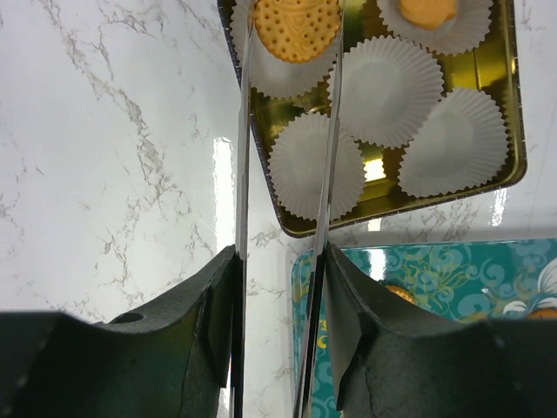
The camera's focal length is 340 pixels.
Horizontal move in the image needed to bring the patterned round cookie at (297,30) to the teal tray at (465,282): right.
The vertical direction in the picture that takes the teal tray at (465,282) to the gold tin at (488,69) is up.
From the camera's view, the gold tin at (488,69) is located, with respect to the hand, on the right.
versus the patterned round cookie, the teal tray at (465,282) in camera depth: farther
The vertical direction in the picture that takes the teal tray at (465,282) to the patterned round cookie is up.
